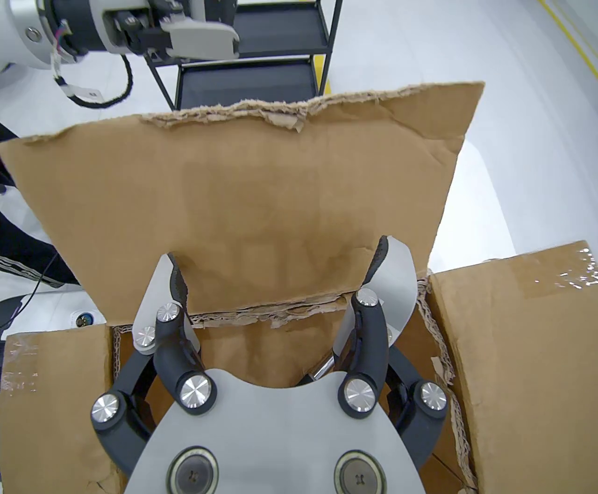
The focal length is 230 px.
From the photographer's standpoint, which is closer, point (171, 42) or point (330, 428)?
point (330, 428)

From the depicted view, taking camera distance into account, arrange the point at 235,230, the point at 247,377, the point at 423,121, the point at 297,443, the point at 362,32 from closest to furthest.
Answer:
the point at 297,443, the point at 423,121, the point at 235,230, the point at 247,377, the point at 362,32

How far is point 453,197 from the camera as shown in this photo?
348mm

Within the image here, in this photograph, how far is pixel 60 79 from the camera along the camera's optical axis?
17.0cm

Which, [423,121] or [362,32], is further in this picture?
[362,32]

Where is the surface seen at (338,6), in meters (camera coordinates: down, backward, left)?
(-0.849, -0.732, -0.185)

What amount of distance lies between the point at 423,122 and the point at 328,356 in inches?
10.98

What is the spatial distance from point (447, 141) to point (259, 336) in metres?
0.283

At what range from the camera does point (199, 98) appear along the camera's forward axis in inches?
45.51

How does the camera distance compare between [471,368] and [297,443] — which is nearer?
[297,443]

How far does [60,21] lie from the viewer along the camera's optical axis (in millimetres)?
148

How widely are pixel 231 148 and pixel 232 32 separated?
0.110 meters

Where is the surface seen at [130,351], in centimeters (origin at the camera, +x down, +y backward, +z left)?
(7.7, -15.8, 11.3)

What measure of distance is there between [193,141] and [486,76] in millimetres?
2163

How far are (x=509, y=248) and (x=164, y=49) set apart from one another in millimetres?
491

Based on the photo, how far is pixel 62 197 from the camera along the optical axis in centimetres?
10.2

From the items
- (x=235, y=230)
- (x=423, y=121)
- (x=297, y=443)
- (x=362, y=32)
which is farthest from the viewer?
(x=362, y=32)

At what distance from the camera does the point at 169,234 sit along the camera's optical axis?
4.78 inches

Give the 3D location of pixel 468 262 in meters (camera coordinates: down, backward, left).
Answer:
(0.028, -0.322, -0.272)

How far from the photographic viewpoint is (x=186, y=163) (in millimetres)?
104

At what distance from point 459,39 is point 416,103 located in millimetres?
2294

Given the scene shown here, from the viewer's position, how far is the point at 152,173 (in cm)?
10.2

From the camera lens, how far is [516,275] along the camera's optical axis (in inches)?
6.02
